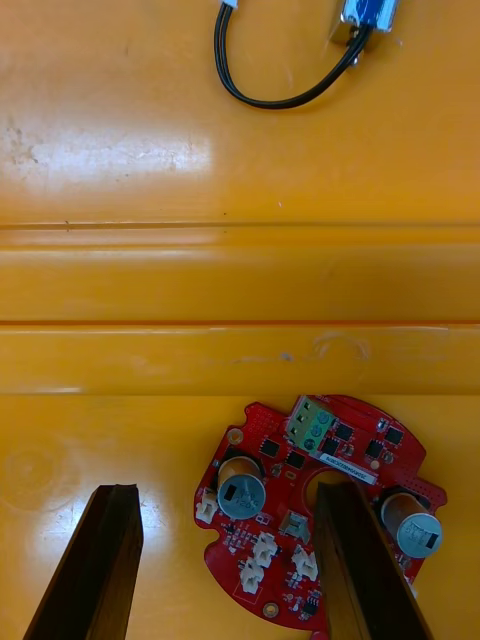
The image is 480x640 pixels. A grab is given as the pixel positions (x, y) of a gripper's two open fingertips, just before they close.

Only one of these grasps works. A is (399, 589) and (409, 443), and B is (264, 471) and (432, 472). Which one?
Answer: A

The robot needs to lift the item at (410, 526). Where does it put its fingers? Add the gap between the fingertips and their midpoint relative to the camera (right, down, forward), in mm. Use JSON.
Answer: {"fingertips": [[364, 549], [441, 481]], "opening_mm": 38, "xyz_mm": [64, 76, 145]}

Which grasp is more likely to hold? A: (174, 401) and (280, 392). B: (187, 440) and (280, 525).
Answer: B

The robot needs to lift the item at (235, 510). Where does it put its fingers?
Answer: [[187, 485], [290, 469]]

